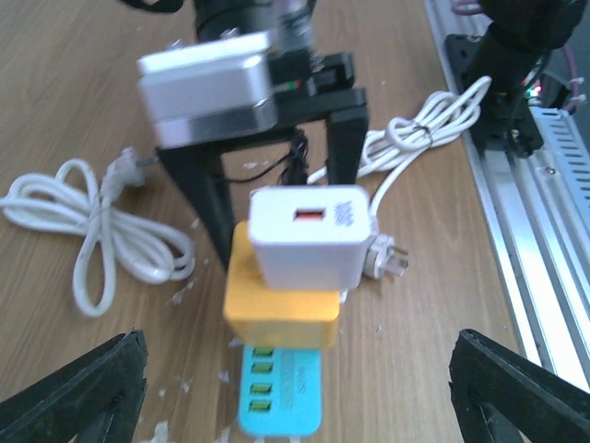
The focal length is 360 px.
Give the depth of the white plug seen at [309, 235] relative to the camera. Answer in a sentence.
The white plug seen at [309, 235] appears at a camera distance of 5.7 in.
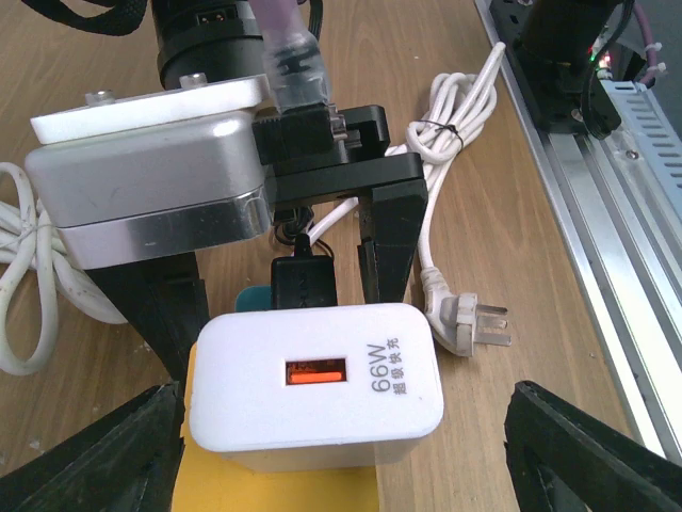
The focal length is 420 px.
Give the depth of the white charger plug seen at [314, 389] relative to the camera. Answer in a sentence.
The white charger plug seen at [314, 389] appears at a camera distance of 3.2 in.
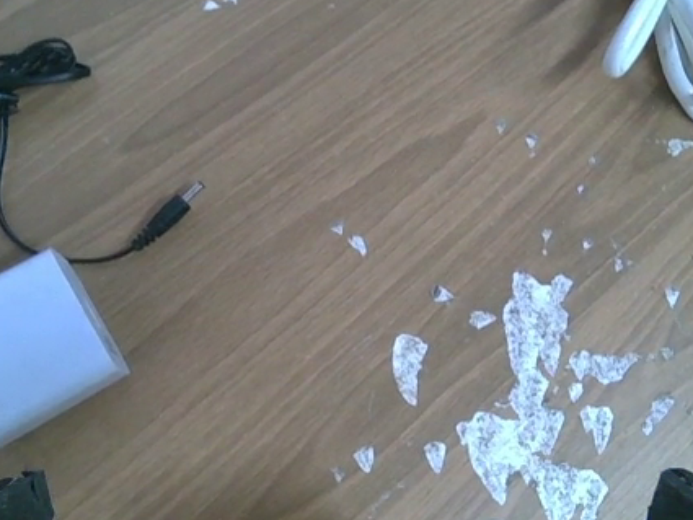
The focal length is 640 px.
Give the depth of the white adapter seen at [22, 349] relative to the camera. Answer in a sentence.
The white adapter seen at [22, 349] appears at a camera distance of 8.2 in.
